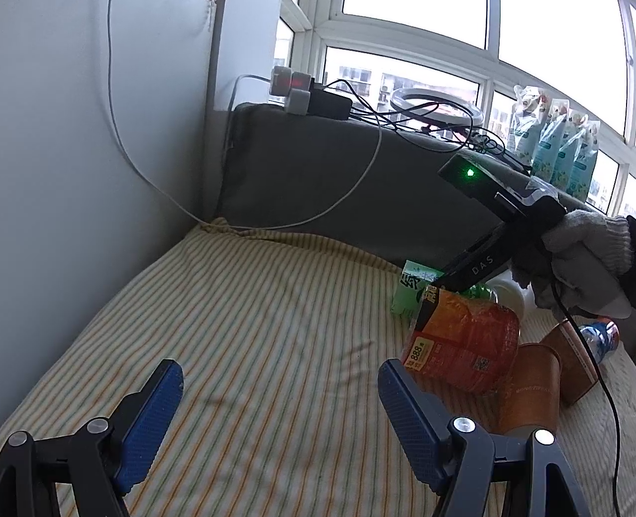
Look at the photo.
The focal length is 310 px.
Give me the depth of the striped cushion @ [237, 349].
9.7 in.
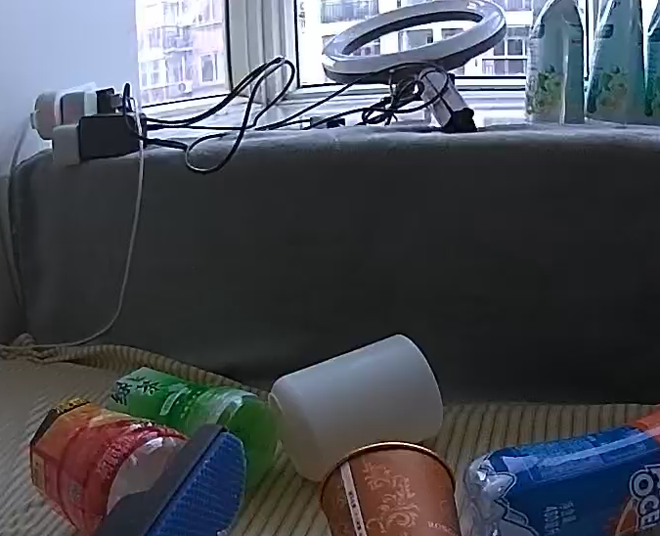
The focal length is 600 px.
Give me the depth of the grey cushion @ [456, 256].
17.7 in.
